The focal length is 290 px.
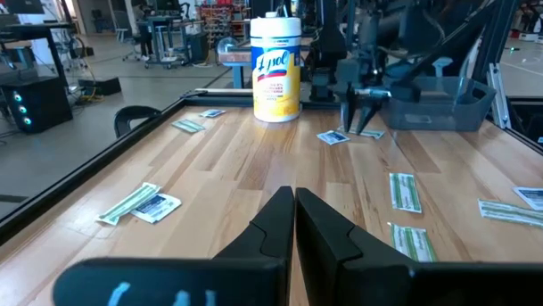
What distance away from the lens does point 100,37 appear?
486.8 cm

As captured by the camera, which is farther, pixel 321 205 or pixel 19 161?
pixel 19 161

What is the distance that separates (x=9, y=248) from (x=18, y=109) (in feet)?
10.54

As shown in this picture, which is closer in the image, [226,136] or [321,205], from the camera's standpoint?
[321,205]

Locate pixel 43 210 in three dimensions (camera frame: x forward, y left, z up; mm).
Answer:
(375, 300, -75)

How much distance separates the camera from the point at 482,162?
0.46 metres

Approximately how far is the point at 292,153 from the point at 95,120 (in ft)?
10.39

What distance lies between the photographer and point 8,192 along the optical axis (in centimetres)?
188.6

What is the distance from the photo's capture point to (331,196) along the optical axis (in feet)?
1.29

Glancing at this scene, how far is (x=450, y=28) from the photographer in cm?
65.4

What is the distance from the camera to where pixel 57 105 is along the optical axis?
293.2 cm

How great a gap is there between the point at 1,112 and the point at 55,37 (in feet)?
3.59

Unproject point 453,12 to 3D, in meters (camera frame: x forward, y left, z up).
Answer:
(0.644, -0.409, 0.315)

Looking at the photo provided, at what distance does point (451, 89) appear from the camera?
64.1 centimetres

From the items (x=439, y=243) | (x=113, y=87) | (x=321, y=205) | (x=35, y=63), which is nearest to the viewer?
(x=321, y=205)

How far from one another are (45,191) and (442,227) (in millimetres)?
510

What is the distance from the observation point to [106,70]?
15.099 ft

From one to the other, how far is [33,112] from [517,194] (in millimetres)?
3538

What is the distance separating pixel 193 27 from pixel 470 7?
466.6cm

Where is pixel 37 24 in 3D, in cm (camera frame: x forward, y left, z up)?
(306.7, 251.7, 137.9)

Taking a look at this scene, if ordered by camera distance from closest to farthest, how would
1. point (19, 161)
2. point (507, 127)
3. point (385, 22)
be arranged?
point (385, 22)
point (507, 127)
point (19, 161)

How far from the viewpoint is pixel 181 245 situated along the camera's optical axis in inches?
12.54
